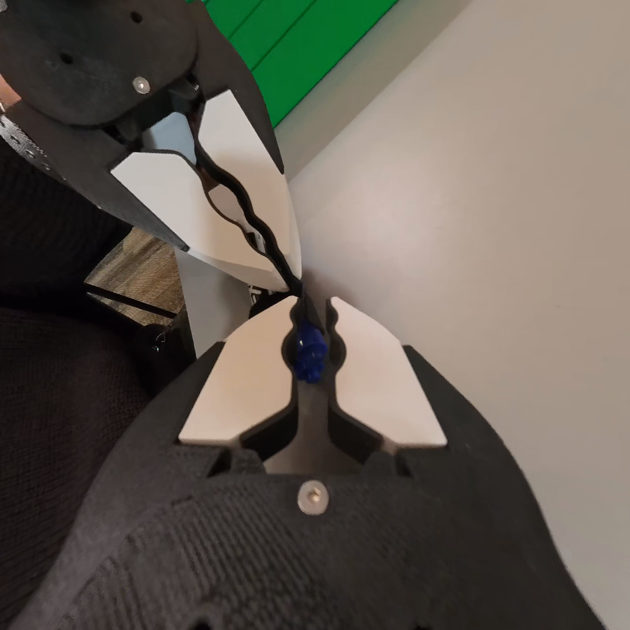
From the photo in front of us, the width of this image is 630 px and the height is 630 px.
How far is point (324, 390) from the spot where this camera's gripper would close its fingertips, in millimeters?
57

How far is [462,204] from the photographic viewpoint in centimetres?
16.2

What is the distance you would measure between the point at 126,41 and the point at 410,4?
0.283 m

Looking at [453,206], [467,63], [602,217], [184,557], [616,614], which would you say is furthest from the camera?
[467,63]

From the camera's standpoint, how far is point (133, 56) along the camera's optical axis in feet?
0.335

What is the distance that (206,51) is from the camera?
114 millimetres

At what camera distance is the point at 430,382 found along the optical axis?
0.268ft

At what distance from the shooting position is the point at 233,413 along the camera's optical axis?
0.231 feet

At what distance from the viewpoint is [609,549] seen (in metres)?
0.095

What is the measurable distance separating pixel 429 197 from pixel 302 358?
0.133 meters

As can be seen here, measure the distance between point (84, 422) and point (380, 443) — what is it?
0.235 meters

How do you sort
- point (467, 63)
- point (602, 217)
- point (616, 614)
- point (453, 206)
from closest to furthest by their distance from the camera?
point (616, 614) < point (602, 217) < point (453, 206) < point (467, 63)

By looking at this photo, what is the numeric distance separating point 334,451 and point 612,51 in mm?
277

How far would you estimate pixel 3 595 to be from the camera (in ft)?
0.450

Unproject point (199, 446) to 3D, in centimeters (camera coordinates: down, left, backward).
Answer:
(3.1, 2.8, -6.3)

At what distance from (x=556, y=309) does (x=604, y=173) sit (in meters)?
0.077

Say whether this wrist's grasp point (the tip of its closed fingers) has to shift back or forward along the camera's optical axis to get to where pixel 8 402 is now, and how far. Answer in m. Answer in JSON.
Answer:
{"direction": "forward", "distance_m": 0.053}

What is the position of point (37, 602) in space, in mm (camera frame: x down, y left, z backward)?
(44, 43, -41)

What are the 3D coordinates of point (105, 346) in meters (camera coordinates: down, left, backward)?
(0.030, 0.201, -0.253)

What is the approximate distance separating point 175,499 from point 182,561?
10mm

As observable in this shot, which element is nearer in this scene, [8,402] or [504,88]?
[504,88]

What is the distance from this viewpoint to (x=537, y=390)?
0.388 feet

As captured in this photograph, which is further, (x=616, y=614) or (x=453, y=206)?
(x=453, y=206)

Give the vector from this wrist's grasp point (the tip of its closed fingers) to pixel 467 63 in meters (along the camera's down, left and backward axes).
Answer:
(-0.177, -0.112, -0.048)

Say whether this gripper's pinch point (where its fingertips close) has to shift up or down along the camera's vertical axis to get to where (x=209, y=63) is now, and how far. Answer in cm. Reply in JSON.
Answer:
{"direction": "up", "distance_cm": 10.2}

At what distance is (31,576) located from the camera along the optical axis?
0.142 metres

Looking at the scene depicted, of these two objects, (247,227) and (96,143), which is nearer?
(96,143)
